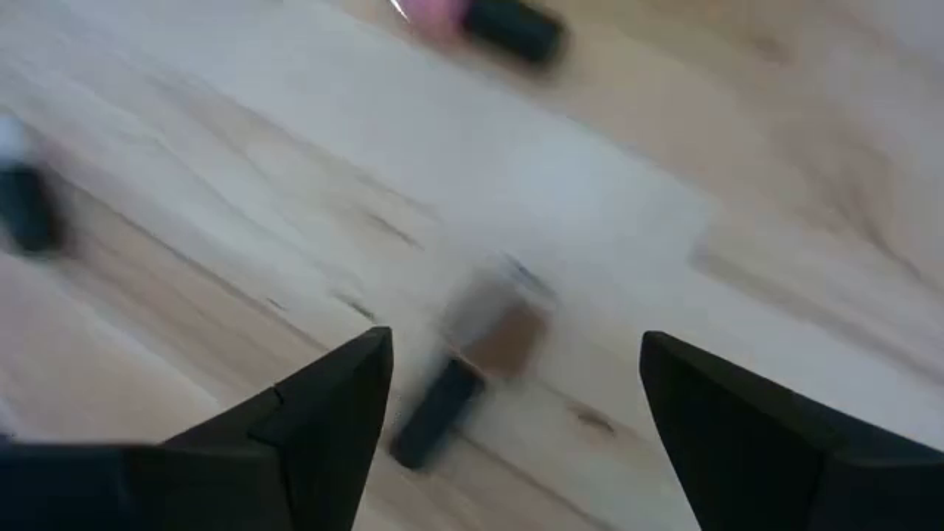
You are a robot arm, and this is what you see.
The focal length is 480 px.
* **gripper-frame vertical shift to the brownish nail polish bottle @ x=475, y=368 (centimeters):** 2.2 down
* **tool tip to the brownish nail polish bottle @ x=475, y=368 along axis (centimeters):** 2.8
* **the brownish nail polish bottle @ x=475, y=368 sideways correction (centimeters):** 1.0 to the left
